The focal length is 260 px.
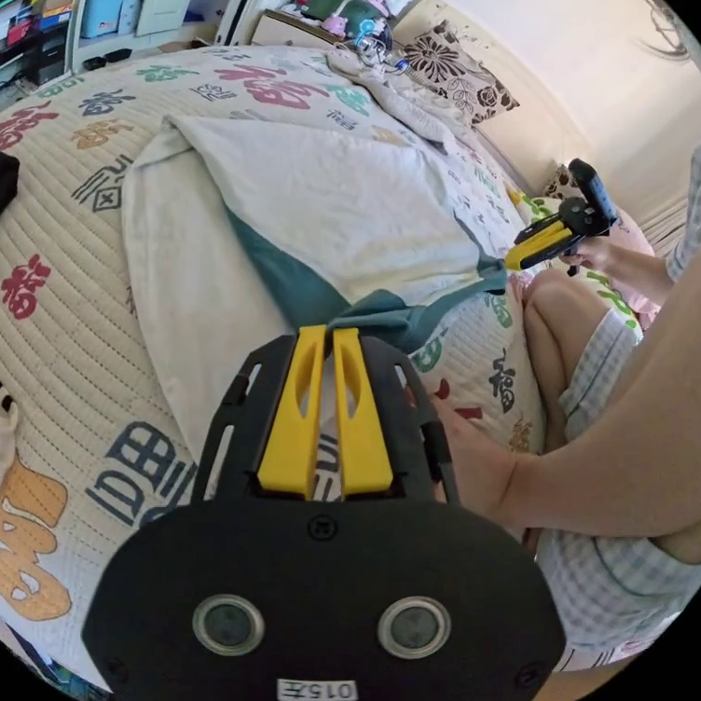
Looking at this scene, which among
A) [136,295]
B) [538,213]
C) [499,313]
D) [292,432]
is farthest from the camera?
[538,213]

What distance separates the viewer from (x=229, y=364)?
0.505ft

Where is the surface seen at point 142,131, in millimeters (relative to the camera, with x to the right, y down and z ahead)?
(-210, -217, 147)

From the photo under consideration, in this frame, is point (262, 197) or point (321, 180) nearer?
point (262, 197)

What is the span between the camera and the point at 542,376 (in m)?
0.435

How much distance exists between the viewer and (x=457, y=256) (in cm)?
33.2

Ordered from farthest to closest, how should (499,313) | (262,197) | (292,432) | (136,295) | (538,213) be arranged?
(538,213) > (499,313) > (262,197) > (136,295) > (292,432)

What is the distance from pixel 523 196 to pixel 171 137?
1215 mm

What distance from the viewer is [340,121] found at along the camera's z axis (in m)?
0.349

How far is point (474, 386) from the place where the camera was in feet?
0.993

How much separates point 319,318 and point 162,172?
193 millimetres

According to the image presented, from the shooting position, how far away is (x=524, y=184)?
4.046ft

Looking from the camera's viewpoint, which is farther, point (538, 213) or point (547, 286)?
point (538, 213)

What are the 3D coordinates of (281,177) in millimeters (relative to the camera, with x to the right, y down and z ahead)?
(-68, -173, 219)

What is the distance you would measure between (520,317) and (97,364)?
1.897 feet

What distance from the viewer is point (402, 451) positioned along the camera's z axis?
7.2 cm

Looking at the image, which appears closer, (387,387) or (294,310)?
(387,387)

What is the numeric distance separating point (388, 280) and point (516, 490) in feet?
0.905

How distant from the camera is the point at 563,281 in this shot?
1.378ft

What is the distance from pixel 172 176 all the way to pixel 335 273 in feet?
0.569

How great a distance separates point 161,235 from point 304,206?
13.4cm

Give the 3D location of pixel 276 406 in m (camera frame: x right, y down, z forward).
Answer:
(-0.024, 0.019, 0.082)

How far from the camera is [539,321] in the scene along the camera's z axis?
451mm
